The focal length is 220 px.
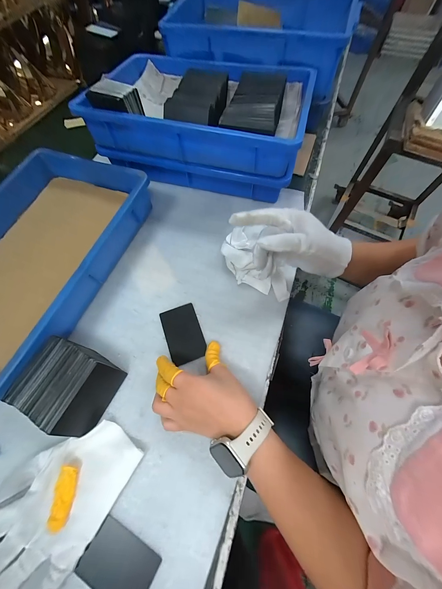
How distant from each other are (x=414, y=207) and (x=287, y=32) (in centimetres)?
117.0

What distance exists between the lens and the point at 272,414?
17.56 inches

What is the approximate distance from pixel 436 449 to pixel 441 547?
0.153ft

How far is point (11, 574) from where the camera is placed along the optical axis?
218mm

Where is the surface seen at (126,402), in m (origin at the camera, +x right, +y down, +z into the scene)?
(-0.126, 0.143, 0.295)

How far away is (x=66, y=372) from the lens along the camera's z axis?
0.870 feet

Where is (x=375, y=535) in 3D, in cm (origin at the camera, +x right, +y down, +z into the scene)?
(10.8, 16.8, 15.5)

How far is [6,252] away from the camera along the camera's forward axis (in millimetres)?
363

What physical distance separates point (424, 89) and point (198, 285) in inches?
38.14

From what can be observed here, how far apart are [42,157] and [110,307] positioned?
30.9 centimetres

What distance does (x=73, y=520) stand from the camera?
0.787ft

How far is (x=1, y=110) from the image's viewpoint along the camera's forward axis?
1.645ft

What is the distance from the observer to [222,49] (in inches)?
16.68

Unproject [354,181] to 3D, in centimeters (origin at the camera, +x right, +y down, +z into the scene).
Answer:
(74.6, -63.2, 124.5)

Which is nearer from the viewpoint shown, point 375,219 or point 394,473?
point 394,473

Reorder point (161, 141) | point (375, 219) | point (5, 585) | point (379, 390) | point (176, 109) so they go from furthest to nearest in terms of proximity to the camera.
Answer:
point (375, 219), point (176, 109), point (161, 141), point (5, 585), point (379, 390)

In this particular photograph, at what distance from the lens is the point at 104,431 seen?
278 millimetres

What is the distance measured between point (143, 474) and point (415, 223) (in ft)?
5.036

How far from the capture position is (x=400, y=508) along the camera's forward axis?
137 mm

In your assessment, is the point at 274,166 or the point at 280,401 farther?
the point at 280,401

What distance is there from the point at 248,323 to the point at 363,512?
0.216 metres

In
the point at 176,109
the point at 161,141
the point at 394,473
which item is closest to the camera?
the point at 394,473

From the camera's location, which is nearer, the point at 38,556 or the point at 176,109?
the point at 38,556
